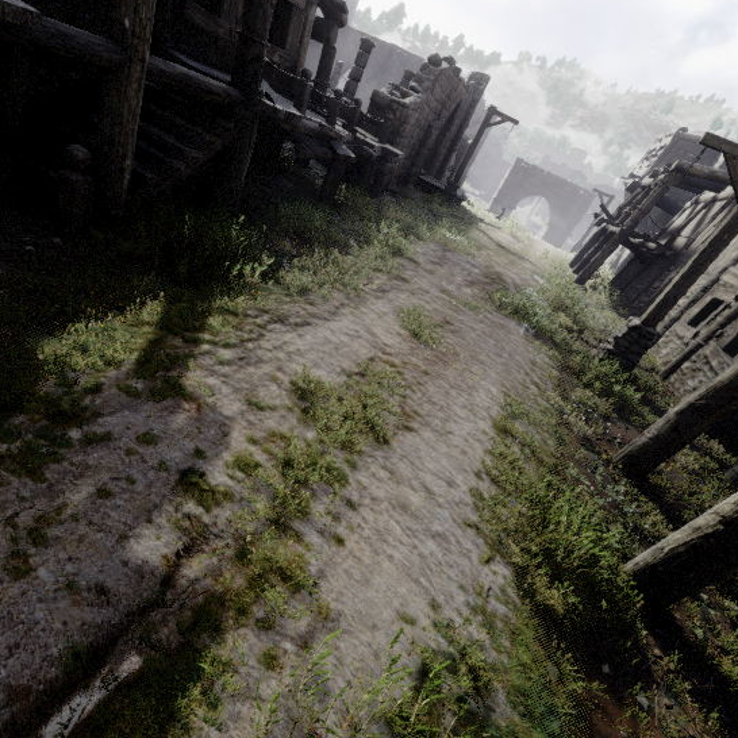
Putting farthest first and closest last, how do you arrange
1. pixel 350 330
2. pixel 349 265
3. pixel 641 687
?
1. pixel 349 265
2. pixel 350 330
3. pixel 641 687

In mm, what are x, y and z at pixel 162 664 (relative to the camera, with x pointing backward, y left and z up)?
(-2243, 1064, -1509)

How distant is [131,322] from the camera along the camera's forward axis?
4.36 metres

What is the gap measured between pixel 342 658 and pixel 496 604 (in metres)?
1.44

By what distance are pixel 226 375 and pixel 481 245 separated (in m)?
13.6

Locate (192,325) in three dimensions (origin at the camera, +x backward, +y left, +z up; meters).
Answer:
(-4.57, 1.92, 0.48)

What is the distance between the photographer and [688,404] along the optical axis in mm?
5916

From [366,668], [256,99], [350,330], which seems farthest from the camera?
[256,99]

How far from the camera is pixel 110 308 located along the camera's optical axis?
14.4 ft

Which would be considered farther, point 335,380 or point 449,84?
point 449,84

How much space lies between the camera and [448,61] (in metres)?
17.0

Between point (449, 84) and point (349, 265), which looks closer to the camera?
point (349, 265)

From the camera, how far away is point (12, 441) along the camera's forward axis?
2755 mm

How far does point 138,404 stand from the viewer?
3428 millimetres

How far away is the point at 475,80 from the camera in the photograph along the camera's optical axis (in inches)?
1009

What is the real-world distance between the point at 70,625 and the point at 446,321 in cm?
686

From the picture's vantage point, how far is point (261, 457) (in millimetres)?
3615

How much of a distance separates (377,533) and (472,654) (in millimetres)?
982

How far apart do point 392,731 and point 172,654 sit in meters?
1.25

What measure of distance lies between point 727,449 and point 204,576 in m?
10.3

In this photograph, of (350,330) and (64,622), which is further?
(350,330)

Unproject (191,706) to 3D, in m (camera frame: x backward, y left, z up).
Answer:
(-2.19, 0.89, -1.67)

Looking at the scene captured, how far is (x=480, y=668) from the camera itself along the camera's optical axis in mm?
3039
